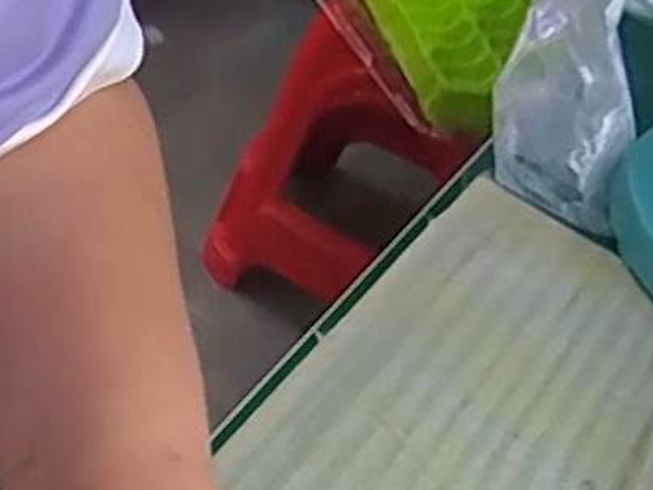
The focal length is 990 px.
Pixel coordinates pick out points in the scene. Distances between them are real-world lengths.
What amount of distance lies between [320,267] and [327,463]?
0.943 metres

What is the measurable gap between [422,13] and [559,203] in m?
0.619

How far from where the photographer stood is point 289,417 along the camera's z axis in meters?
0.367

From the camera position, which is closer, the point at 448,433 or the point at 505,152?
the point at 448,433

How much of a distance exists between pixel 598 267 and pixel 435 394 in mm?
128

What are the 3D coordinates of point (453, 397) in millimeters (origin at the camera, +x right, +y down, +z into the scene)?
(49, 61, 394)

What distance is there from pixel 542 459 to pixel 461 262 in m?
0.098

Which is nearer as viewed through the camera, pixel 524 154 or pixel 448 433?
pixel 448 433

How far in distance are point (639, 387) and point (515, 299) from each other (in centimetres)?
6.1

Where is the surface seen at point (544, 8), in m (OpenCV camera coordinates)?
(0.113, -0.122, 0.555)

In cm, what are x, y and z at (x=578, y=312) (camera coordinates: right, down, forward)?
(11.0, 3.1, 44.9)

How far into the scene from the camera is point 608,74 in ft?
1.811

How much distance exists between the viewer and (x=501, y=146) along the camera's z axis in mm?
497

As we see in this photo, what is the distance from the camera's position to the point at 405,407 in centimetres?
38.4

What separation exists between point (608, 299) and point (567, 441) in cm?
9.0

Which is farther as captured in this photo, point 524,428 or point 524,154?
point 524,154

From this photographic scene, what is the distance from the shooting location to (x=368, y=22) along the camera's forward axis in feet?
3.509

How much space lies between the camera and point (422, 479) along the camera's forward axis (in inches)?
14.28

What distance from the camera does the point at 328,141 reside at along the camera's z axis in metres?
1.652

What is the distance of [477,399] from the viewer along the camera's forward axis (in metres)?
0.396

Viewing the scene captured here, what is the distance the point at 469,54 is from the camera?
0.992 meters
